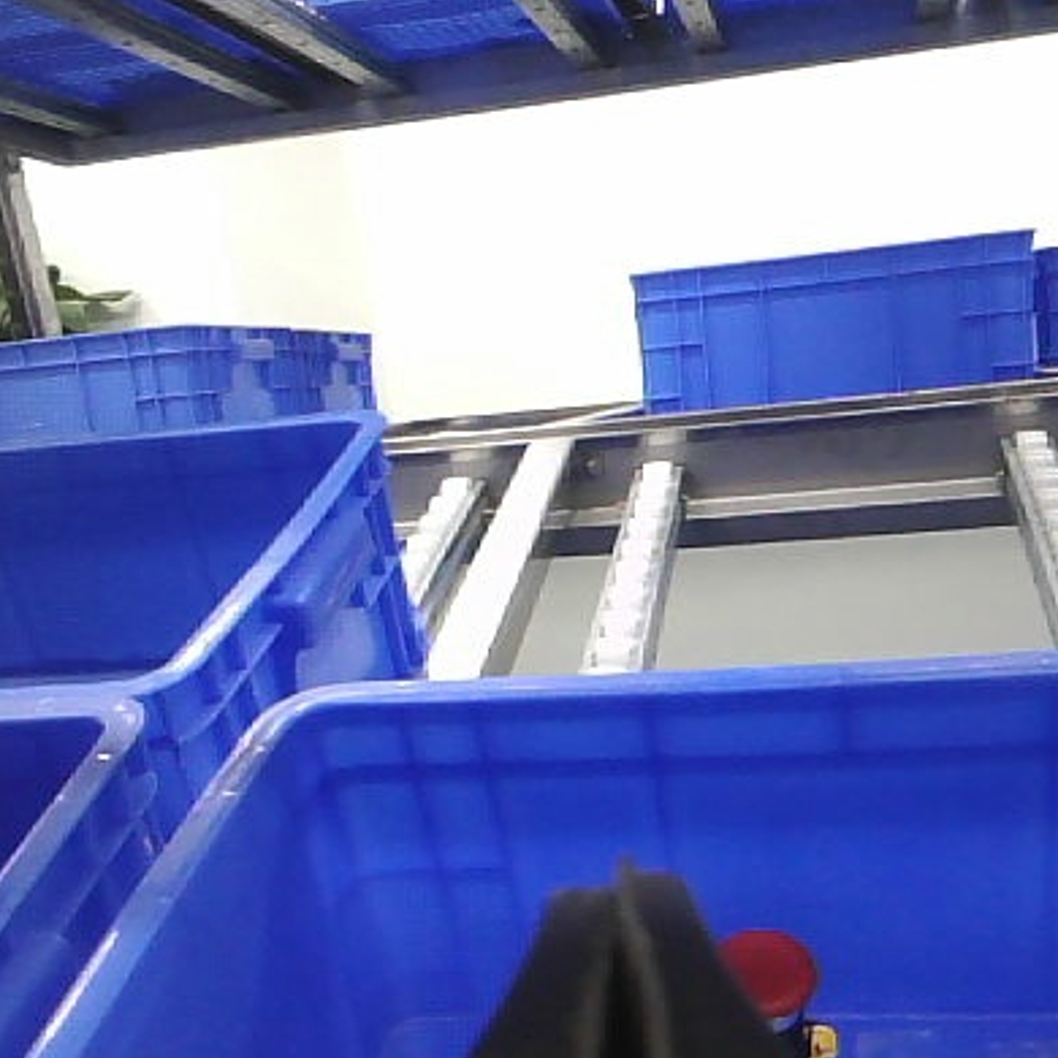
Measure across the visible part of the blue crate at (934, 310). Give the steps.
True size ~ 42.6 cm
Opposite edges: (642, 346), (1031, 303)
Size in the image = sqrt((1031 - 642)**2 + (346 - 303)**2) = 391 px
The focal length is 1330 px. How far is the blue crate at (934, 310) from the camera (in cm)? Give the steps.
Depth = focal length * true size / size in the image = 1330 * 42.6 / 391 = 144.9 cm
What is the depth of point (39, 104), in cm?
202.2
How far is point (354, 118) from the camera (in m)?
2.171
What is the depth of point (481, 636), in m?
0.864
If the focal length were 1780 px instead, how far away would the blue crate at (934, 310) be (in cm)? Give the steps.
Depth = focal length * true size / size in the image = 1780 * 42.6 / 391 = 193.9 cm
